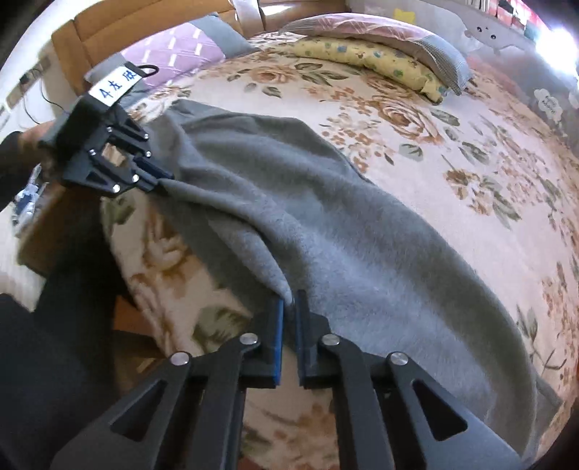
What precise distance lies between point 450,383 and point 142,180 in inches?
14.09

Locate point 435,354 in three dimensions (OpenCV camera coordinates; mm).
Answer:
(114, 90, 127)

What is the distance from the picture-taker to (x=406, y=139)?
0.30 metres

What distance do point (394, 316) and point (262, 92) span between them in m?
0.49

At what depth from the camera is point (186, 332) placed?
193 millimetres

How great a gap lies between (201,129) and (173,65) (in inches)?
22.12

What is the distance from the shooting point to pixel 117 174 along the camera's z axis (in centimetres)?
17.5

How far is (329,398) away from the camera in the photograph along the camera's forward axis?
0.14 m

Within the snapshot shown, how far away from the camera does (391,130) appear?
31.7 centimetres

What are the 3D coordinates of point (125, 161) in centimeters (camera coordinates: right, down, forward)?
(-31.5, -15.0, 33.0)

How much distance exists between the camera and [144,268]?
9.25 inches

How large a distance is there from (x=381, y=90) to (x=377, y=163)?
0.943 ft

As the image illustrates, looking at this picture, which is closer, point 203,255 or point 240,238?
point 240,238

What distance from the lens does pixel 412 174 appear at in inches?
10.34

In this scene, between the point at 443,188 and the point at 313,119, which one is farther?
the point at 313,119

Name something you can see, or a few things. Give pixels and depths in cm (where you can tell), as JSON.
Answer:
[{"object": "purple quilted cushion", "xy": [173, 58]}, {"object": "yellow patterned pillow", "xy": [372, 61], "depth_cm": 40.3}, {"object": "wooden headboard", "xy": [108, 32]}, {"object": "pants", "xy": [344, 235], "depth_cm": 18.7}]

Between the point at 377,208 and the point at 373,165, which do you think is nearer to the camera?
the point at 377,208

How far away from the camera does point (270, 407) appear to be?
0.492ft
